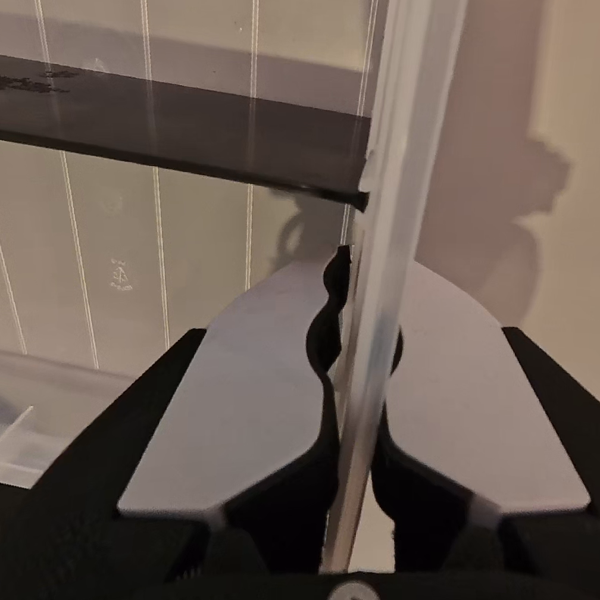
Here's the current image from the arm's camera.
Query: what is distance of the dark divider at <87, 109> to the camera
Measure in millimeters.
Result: approximately 120mm
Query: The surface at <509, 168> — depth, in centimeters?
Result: approximately 14.5cm
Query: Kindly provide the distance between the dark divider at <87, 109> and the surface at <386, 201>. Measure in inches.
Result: approximately 3.5in
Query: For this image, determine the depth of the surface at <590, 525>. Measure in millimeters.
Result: approximately 59mm
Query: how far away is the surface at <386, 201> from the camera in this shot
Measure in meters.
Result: approximately 0.067m
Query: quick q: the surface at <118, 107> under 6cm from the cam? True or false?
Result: false
